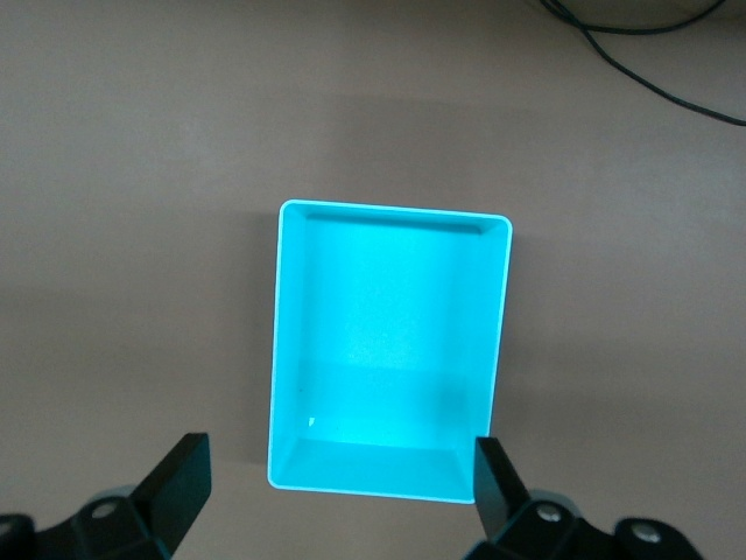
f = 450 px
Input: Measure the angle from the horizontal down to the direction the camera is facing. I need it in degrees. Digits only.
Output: 83
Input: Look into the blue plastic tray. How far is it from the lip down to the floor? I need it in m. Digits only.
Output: 0.099
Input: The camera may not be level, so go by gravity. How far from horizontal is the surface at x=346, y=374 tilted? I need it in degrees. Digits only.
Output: 1
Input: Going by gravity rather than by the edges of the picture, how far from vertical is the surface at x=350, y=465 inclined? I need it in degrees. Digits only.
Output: 3
